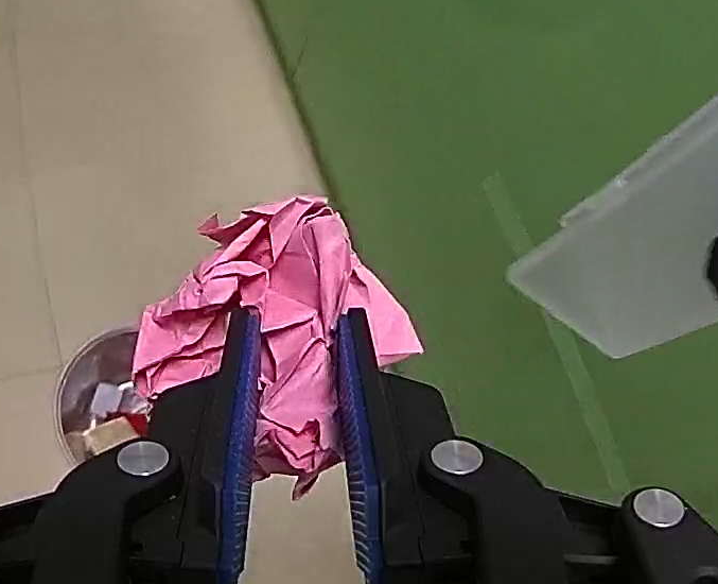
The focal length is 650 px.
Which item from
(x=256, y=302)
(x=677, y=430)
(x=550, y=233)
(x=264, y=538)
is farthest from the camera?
(x=264, y=538)

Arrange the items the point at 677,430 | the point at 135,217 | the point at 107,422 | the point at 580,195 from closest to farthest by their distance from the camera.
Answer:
the point at 677,430, the point at 580,195, the point at 107,422, the point at 135,217

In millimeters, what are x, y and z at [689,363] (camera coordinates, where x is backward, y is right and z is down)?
(-456, 254, 64)

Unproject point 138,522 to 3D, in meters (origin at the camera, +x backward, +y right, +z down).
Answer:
(-0.075, -0.027, 0.030)

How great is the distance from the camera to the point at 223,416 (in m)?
0.09

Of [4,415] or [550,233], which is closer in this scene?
[550,233]

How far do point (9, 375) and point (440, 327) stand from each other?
0.59 meters

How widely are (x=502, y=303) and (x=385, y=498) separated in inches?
24.17

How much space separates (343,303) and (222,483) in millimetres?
53

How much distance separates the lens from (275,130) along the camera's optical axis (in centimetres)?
107.5

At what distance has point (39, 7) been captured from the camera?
1.01 metres

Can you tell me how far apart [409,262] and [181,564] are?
78.4 cm

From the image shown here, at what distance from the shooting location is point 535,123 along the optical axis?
1.805ft

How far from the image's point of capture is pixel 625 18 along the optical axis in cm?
41.8

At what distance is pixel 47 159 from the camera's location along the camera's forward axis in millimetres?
930

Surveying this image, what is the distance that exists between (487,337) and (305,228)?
24.22 inches

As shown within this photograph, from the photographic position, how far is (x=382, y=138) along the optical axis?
82.4 cm

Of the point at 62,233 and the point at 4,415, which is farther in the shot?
the point at 62,233

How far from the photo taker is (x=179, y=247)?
0.95 meters

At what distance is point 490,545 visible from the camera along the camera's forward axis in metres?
0.07

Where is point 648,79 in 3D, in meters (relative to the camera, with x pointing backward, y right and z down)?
(-0.418, 0.211, -0.143)

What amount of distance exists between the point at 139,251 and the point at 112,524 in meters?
0.92

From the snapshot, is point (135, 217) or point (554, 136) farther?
point (135, 217)
